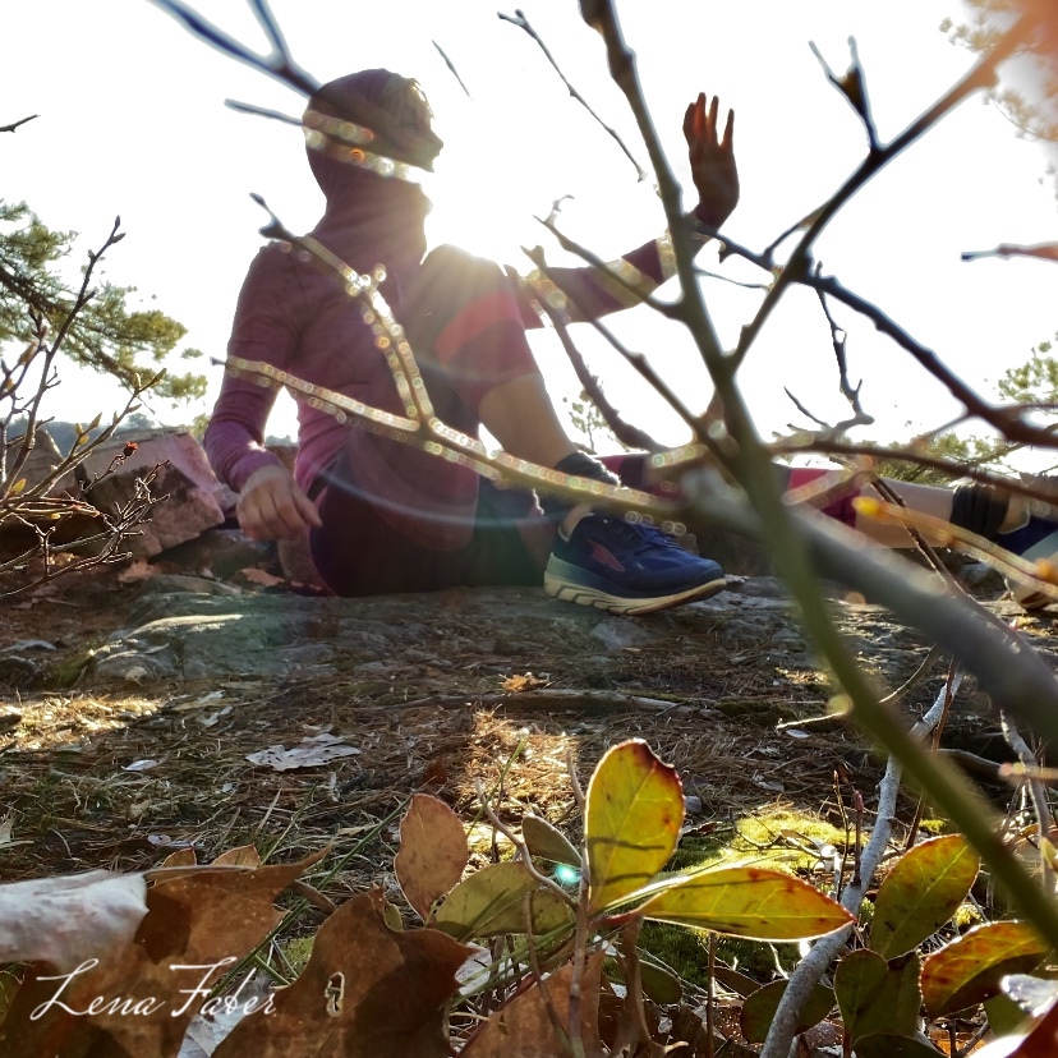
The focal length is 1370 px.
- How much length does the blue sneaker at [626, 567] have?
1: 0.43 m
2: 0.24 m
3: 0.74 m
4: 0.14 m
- 2
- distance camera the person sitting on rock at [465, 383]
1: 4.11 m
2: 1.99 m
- 2
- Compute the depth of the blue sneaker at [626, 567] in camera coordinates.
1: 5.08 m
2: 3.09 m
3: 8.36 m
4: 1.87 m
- 4
